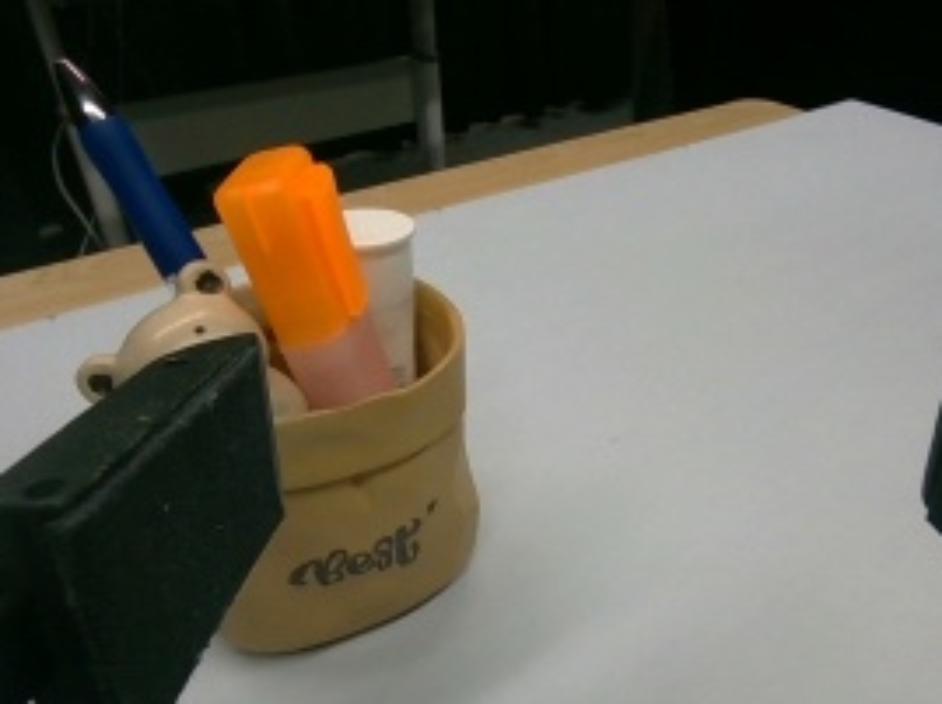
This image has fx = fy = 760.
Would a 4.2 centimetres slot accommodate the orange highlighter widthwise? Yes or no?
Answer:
Yes
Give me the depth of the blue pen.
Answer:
17.9 centimetres
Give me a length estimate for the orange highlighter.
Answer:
5.7 centimetres
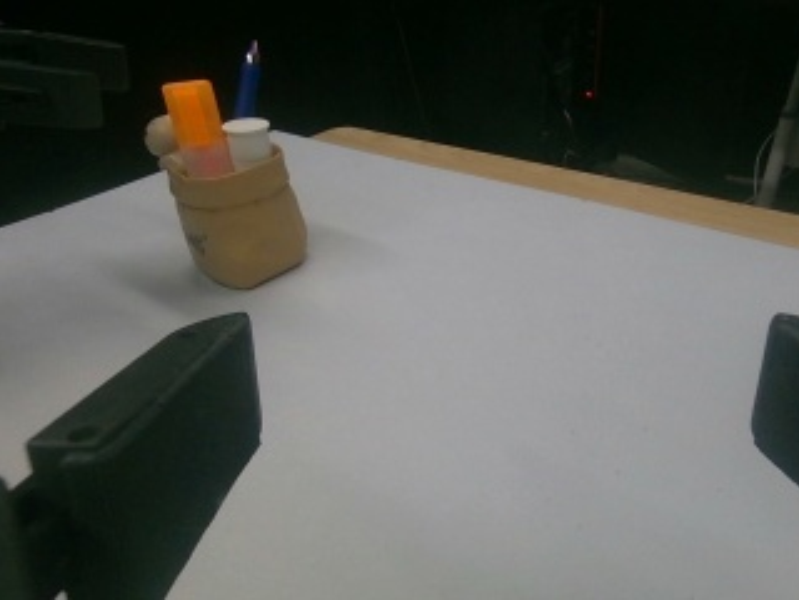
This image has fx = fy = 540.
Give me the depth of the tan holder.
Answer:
32.6 centimetres
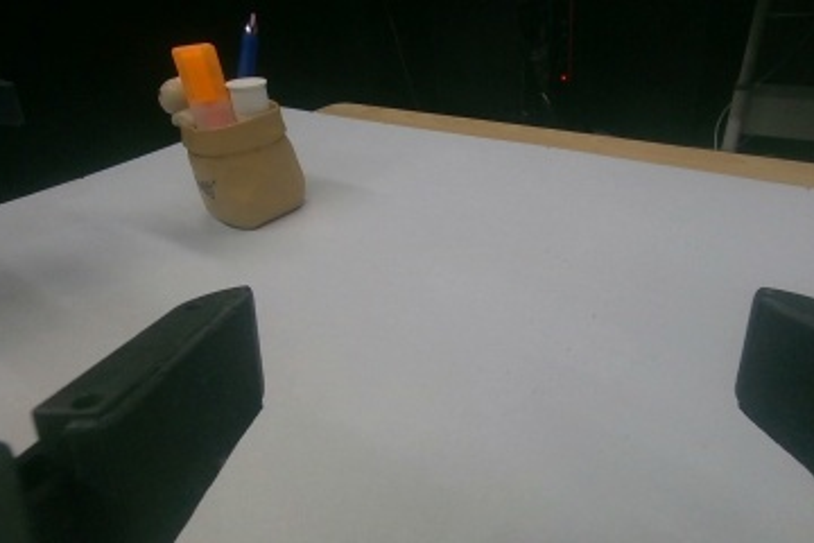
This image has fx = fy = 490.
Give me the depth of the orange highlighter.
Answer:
32.1 centimetres
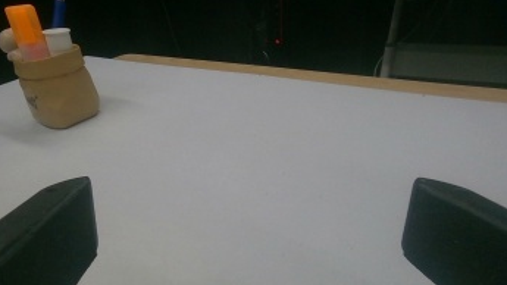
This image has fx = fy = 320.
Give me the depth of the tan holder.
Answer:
33.5 centimetres
